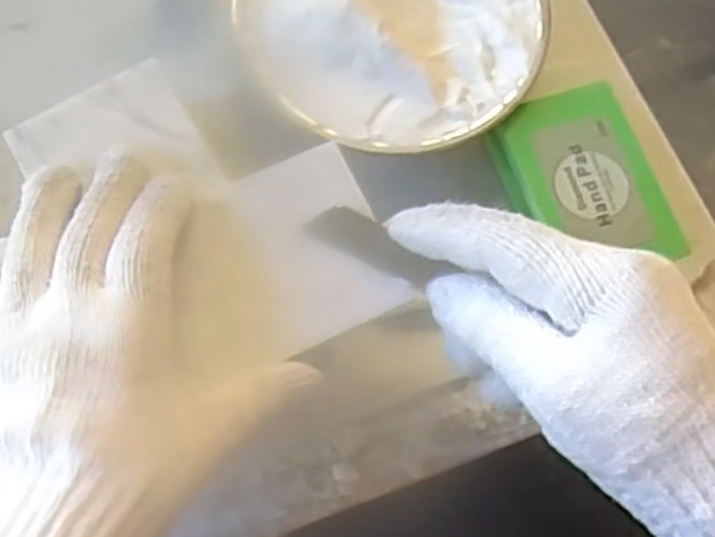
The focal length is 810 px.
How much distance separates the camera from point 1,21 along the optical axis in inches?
16.47

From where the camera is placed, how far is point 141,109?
0.350 metres

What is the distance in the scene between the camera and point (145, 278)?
11.41 inches

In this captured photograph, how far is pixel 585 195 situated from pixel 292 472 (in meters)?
0.187

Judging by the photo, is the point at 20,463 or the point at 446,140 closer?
the point at 20,463

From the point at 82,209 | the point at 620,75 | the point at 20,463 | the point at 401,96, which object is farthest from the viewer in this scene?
the point at 620,75

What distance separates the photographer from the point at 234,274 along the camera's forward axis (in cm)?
32.5

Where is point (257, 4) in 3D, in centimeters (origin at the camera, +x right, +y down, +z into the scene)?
(-4.9, -12.8, 38.3)

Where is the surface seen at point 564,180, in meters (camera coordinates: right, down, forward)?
(0.095, -0.042, 0.389)

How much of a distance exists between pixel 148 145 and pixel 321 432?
0.510 ft

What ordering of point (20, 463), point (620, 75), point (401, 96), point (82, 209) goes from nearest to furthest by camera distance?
point (20, 463) < point (82, 209) < point (401, 96) < point (620, 75)

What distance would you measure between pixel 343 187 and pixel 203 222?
60mm

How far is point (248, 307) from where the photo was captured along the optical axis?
1.062 ft

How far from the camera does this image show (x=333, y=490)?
15.21 inches

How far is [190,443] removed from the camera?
0.939 ft

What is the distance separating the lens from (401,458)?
39.2 centimetres

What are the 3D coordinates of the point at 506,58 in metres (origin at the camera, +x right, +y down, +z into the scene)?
(0.070, -0.100, 0.393)

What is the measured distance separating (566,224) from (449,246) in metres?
0.101

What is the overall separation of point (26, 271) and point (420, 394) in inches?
7.54

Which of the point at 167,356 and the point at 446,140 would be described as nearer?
the point at 167,356

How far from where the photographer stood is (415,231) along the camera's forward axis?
31.3cm

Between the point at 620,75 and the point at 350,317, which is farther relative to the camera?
the point at 620,75

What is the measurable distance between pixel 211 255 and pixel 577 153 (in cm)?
18.2
